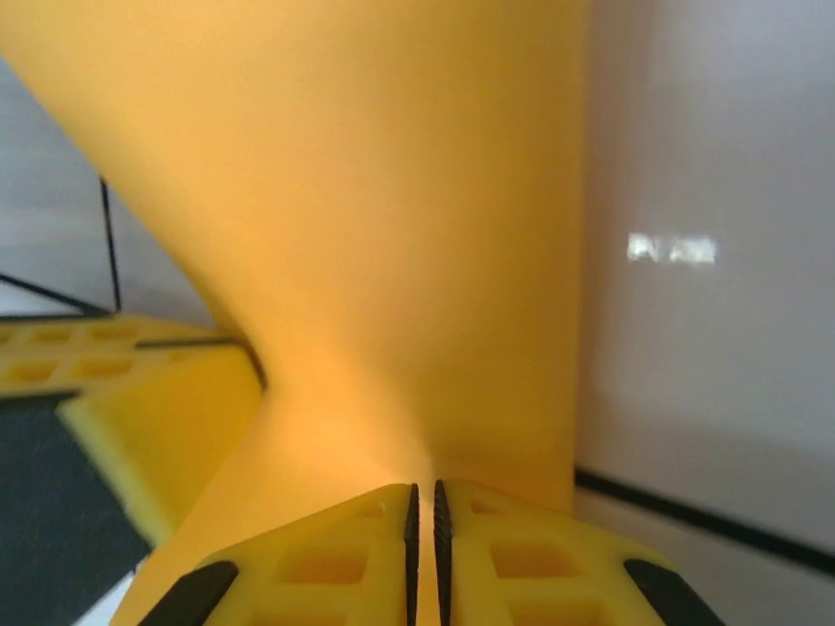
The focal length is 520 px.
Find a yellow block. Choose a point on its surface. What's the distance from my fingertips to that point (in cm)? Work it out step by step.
Where the fingertips would meet: pixel (428, 508), depth ≈ 9.3 cm
Yellow block: pixel (158, 431), depth ≈ 9.8 cm
Forward = object depth − fingertip depth = 9.8 − 9.3 = 0.5 cm
Right of the fingertips ≈ -5.1 cm
Down from the fingertips ≈ -1.3 cm
Distance = √(forward² + right² + down²) = √(0.5² + (-5.1)² + (-1.3)²) = 5.3 cm
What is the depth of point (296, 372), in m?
0.112
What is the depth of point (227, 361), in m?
0.114
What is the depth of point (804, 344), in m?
0.063
